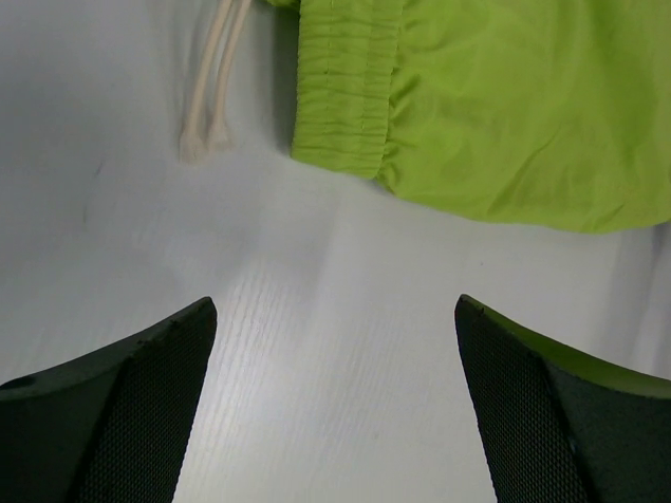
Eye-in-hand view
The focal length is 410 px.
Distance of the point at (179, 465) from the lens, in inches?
approximately 4.5in
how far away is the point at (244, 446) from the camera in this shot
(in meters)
approximately 0.210m
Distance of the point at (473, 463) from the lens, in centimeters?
approximately 31.0cm
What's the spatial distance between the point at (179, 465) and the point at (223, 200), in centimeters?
approximately 12.0cm
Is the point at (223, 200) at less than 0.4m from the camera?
yes
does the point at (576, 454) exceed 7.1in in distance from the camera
no
